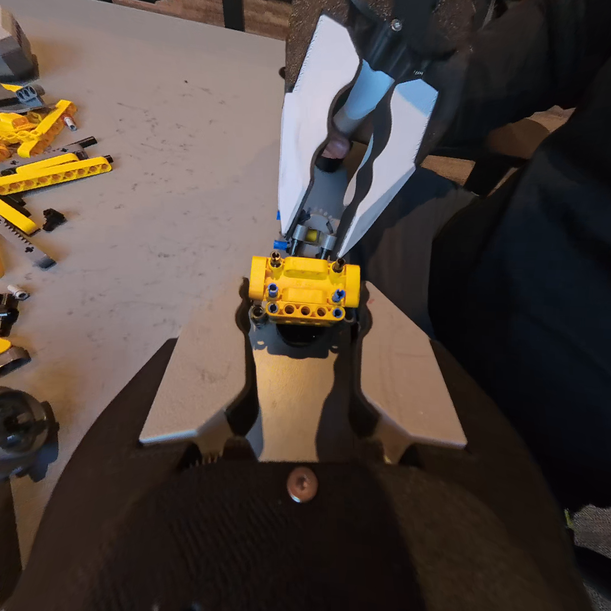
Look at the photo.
Depth check: which is nearer the camera, pixel column 162, row 1 or pixel column 21, row 247? Answer: The closer one is pixel column 21, row 247.
Quick one: depth of pixel column 253, row 152? Answer: 0.238 m or so.
Distance of pixel column 112, row 57 from the lens? Answer: About 0.266 m from the camera.
Tell me the distance from the viewpoint to pixel column 242, row 239. Answer: The depth is 0.197 m.
Is pixel column 530, row 288 at a shallower depth than pixel column 438, row 94? (Y/N) Answer: N.
